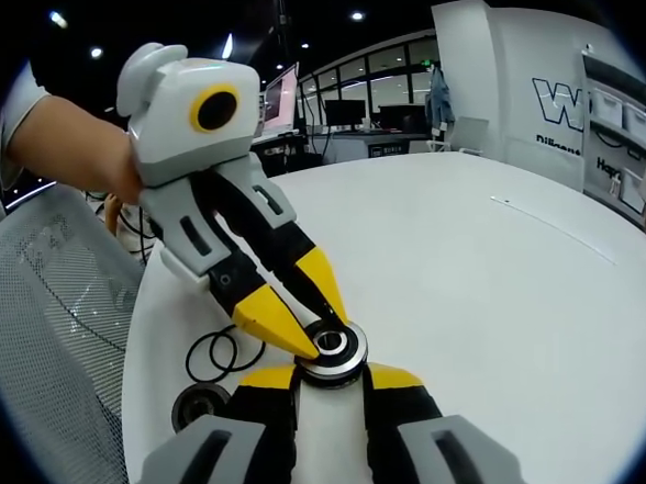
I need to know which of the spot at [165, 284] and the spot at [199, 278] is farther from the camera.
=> spot at [165, 284]
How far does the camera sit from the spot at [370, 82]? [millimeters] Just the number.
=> 3274
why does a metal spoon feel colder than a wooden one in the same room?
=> Metal conducts heat away from your hand faster than wood does.
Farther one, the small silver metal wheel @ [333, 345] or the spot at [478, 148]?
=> spot at [478, 148]
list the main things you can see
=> two grippers, round metal part, black rings, white table, mesh chair, monitors, shelf
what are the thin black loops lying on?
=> the white table
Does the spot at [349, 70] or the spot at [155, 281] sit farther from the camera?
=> spot at [349, 70]
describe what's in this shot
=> A hand-held gripper with yellow-tipped jaws and the camera's own gripper meet at a round metal part over a white table in an office.
